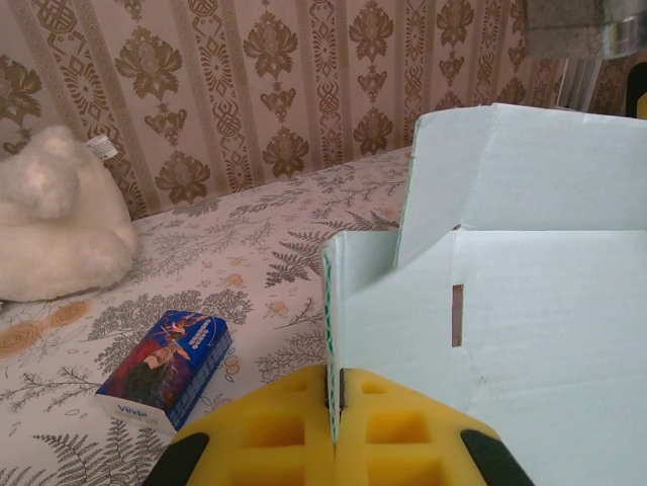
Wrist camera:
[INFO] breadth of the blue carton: 53 millimeters
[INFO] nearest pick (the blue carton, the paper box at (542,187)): the paper box
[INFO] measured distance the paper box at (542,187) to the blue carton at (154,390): 227 millimeters
